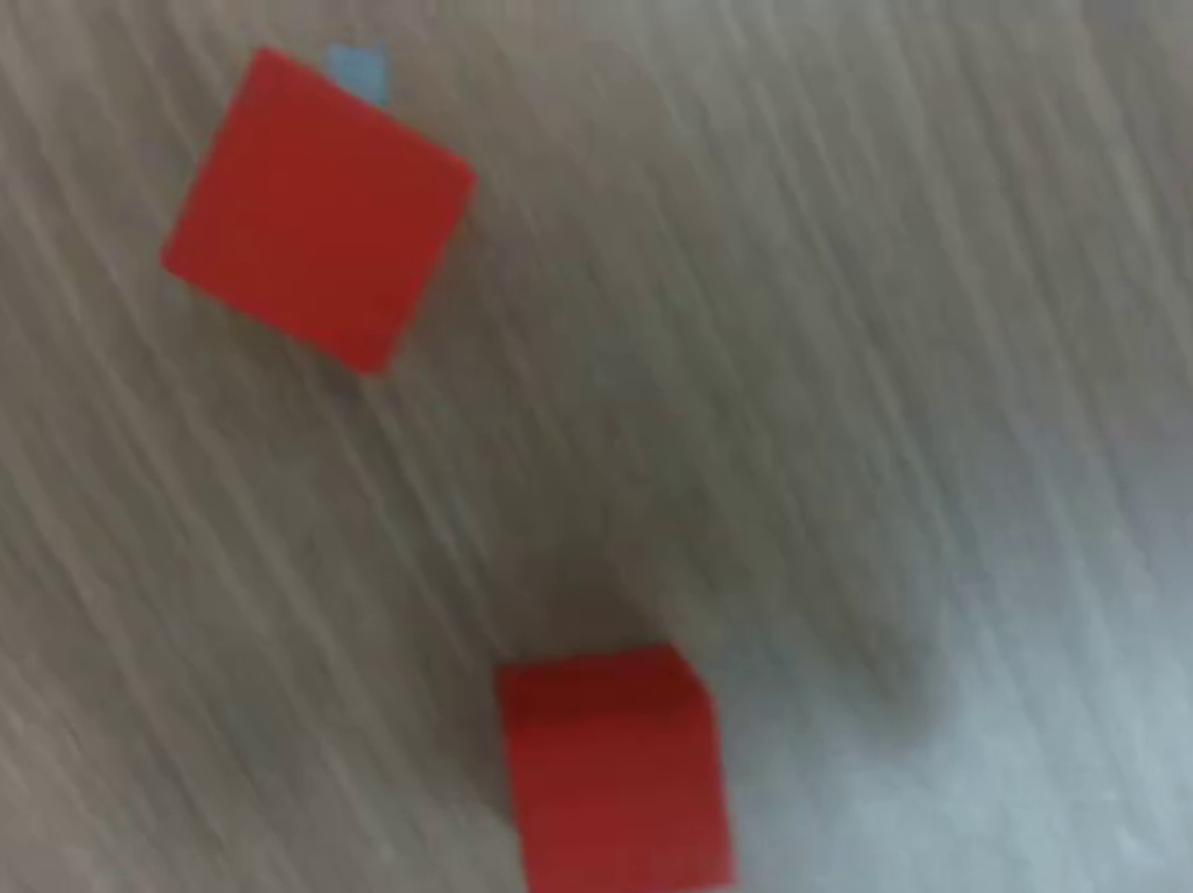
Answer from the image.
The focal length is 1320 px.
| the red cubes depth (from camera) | 141 mm |
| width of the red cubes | 25 mm |
